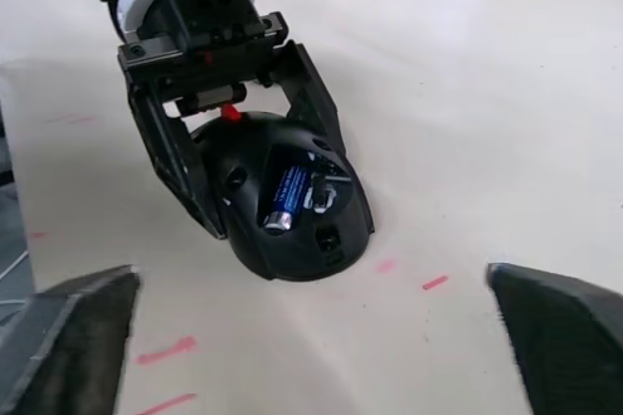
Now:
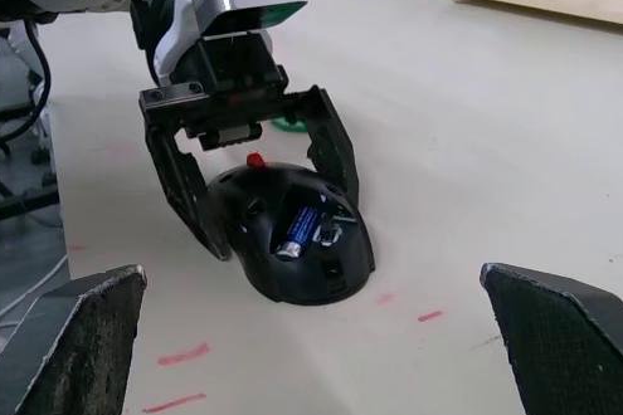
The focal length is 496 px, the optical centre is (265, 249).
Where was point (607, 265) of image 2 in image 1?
[619, 212]
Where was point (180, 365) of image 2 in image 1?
[167, 361]
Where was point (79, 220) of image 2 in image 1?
[41, 203]
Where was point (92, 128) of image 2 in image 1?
[47, 97]
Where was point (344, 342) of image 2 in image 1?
[345, 320]
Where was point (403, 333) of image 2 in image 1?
[408, 305]
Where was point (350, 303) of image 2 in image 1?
[348, 275]
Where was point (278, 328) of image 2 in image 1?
[272, 310]
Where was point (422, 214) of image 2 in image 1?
[416, 168]
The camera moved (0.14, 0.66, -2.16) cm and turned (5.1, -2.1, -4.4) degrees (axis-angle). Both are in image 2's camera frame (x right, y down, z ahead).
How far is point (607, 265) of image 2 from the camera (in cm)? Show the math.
Same point in image 1: (619, 212)
Lens distortion: too large to triangulate
Depth ~ 21.7 cm
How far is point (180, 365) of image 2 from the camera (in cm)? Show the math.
Same point in image 1: (167, 361)
Lens distortion: small
Without the rotation = (167, 361) rotated by (-5.1, 2.1, 4.4) degrees = (174, 400)
Shift in y = 400 - 365 = 35 px
Pixels from centre = 400 - 249 = 151 px
Depth = (focal length * move down - pixels from centre * move ahead) / shift = (496 * 0.66 - 151 * (-2.16)) / 35 = (327.36 - (-326.16)) / 35 = 653.52 / 35 = 18.7 cm
